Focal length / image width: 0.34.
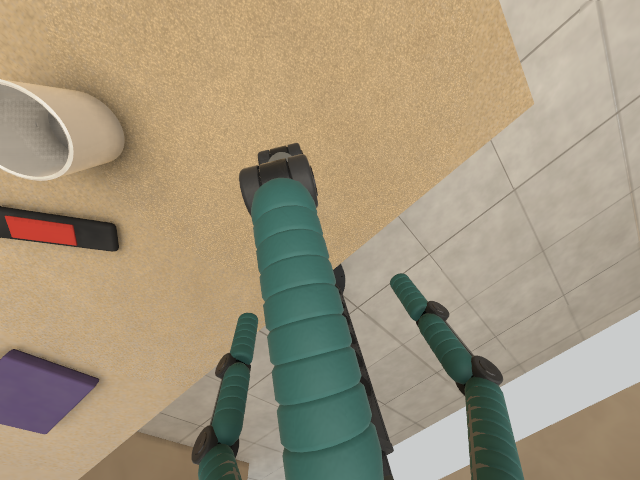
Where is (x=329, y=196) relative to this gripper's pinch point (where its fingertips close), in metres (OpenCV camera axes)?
(0.020, -0.089, 0.222)

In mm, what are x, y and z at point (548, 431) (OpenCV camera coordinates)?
(2670, 2238, 2782)

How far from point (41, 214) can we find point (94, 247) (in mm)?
75

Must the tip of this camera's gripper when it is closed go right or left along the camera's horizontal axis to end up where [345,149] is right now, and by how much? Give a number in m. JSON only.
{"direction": "right", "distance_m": 0.044}

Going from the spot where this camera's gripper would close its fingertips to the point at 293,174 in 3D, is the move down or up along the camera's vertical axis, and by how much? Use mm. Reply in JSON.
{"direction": "up", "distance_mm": 33}

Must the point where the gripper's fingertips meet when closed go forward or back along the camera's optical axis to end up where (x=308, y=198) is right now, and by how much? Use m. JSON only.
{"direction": "back", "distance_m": 0.120}

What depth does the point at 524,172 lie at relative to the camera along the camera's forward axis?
4.084 ft

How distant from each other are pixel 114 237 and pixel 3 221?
0.441 ft

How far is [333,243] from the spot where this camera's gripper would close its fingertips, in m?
0.266

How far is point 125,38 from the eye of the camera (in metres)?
0.277

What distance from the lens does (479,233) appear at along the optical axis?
4.556ft

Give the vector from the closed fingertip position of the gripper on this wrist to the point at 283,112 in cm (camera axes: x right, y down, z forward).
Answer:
(-4.6, -19.5, 15.7)

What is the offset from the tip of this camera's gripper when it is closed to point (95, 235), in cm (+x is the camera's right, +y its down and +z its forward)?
(-33.8, -2.4, 18.8)

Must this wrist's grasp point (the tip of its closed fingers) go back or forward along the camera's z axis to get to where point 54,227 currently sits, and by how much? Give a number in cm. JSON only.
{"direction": "forward", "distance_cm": 17.2}

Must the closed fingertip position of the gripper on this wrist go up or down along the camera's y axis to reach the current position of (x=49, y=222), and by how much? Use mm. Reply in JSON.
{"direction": "up", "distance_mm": 42}

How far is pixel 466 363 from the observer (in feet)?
0.396

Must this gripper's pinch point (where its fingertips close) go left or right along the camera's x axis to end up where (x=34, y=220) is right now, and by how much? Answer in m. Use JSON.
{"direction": "left", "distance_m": 0.403}

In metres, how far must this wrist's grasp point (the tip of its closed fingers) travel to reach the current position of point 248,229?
0.261

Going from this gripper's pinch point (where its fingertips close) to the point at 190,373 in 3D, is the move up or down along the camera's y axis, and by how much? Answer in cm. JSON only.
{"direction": "down", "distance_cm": 29.1}

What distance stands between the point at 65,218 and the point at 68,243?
0.039 meters
